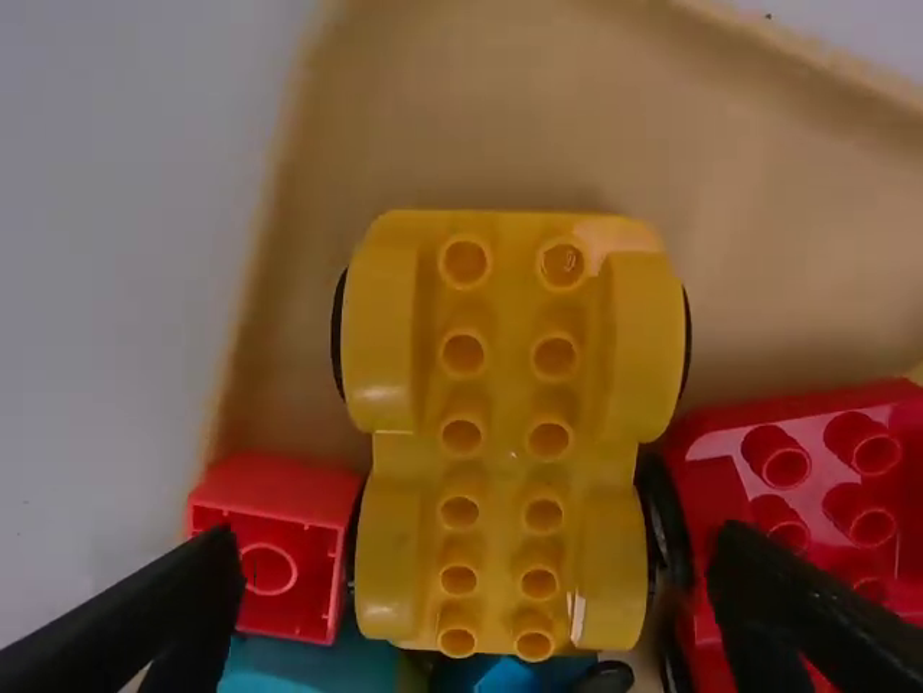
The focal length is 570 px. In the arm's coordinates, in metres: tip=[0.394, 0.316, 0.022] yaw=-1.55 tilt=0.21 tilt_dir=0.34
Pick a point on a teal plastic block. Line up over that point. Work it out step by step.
Teal plastic block: pixel (307, 663)
Spot straight below the gripper: (480, 517)
Offset right in the image ≈ -0.037 m
Offset up in the image ≈ -0.035 m
Image right, in the arm's axes = (cos(yaw), sin(yaw)) = (cos(-1.55), sin(-1.55)) = (0.021, -1.000)
Image up, in the arm's axes = (-sin(yaw), cos(yaw)) = (1.000, 0.021)
Move = offset right × image right + offset up × image up = -0.037 × (0.021, -1.000) + (-0.035) × (1.000, 0.021) = (-0.036, 0.036) m
New position = tip + move = (0.394, 0.316) + (-0.036, 0.036) = (0.358, 0.352) m
Distance to move = √((-0.036)² + 0.036²) = 0.051 m
Lined up already (within 0.02 m)? 0.051 ≥ 0.02, so no
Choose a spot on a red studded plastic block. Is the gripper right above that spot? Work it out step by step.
Red studded plastic block: pixel (822, 498)
Spot straight below the gripper: (480, 517)
Offset right in the image ≈ 0.069 m
Offset up in the image ≈ 0.000 m
Image right, in the arm's axes = (cos(yaw), sin(yaw)) = (cos(-1.55), sin(-1.55)) = (0.021, -1.000)
Image up, in the arm's axes = (-sin(yaw), cos(yaw)) = (1.000, 0.021)
Move = offset right × image right + offset up × image up = 0.069 × (0.021, -1.000) + 0.000 × (1.000, 0.021) = (0.001, -0.069) m
New position = tip + move = (0.394, 0.316) + (0.001, -0.069) = (0.395, 0.247) m
Distance to move = √(0.001² + (-0.069)²) = 0.069 m
Lined up (within 0.02 m)? 0.069 ≥ 0.02, so no
